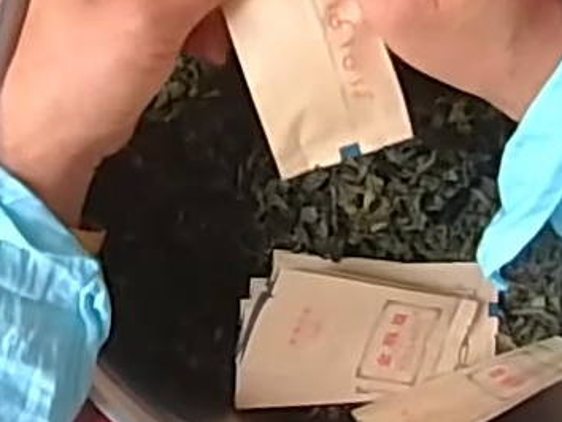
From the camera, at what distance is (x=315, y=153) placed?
0.359 meters

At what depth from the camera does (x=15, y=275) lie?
1.123ft

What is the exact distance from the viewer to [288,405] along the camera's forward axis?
1.459 feet

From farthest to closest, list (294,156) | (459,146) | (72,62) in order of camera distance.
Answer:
(459,146), (294,156), (72,62)

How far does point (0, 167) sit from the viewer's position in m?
0.335

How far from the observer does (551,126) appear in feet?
1.129

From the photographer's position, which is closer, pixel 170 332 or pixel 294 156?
pixel 294 156

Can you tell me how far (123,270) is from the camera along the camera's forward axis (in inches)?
17.00

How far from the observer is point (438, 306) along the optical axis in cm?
45.1

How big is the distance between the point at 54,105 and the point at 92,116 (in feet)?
0.043

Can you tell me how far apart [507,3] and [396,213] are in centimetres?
14.4

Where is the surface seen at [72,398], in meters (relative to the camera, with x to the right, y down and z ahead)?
(-0.081, 0.073, 0.374)

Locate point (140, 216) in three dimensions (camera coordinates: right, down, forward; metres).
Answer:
(-0.063, 0.003, 0.432)

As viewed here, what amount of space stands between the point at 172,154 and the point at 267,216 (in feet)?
0.175

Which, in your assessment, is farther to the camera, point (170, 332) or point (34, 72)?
point (170, 332)

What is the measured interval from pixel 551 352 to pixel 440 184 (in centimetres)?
9.7

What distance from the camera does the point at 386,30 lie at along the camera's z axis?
338mm

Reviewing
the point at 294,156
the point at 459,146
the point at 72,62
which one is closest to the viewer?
the point at 72,62

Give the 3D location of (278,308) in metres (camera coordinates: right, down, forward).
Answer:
(-0.001, 0.042, 0.417)

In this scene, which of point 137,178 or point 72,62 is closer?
point 72,62

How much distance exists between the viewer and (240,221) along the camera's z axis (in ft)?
1.461

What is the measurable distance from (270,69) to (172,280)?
13.3 centimetres

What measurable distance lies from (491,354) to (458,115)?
0.123m
